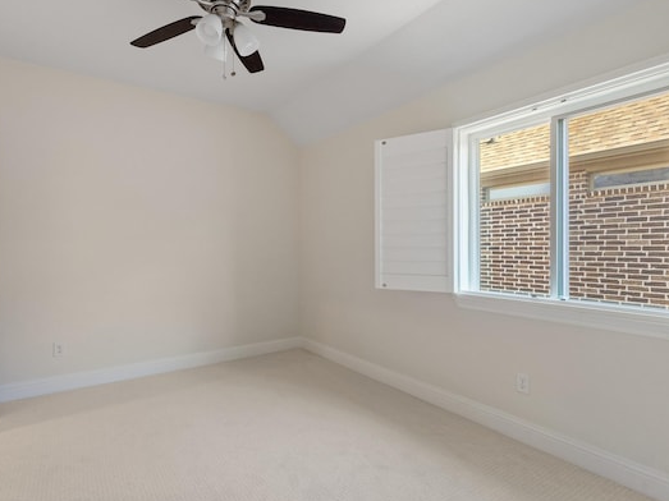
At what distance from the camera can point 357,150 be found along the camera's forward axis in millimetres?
3687

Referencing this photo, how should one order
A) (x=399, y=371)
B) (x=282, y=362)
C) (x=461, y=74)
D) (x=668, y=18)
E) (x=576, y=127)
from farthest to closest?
(x=282, y=362)
(x=399, y=371)
(x=461, y=74)
(x=576, y=127)
(x=668, y=18)

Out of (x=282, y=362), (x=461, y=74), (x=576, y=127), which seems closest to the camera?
(x=576, y=127)

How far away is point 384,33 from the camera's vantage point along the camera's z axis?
2.66m

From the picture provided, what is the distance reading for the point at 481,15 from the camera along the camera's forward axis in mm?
2265

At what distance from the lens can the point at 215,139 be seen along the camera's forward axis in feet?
12.8

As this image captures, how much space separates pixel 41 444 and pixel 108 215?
188cm

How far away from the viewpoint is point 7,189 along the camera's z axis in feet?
9.41

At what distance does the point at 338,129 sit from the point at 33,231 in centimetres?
289

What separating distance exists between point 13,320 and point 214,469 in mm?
2214

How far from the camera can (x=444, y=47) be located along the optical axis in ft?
8.40

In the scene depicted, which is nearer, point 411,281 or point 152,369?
point 411,281

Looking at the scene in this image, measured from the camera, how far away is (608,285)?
7.09 feet

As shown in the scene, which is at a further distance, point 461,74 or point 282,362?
point 282,362

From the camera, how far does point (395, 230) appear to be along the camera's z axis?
3024 millimetres

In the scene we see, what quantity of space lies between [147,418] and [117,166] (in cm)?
221

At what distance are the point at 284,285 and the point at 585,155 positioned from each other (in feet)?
10.4

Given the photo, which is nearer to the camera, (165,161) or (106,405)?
(106,405)

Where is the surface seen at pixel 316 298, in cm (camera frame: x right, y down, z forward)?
(-21, 55, 428)

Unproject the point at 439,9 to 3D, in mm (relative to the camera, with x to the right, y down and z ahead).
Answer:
(652, -1510, 2348)

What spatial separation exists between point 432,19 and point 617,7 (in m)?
0.96

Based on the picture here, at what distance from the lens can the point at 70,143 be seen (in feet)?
10.3

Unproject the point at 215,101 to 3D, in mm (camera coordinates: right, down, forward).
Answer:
(-1254, -1565, 3840)
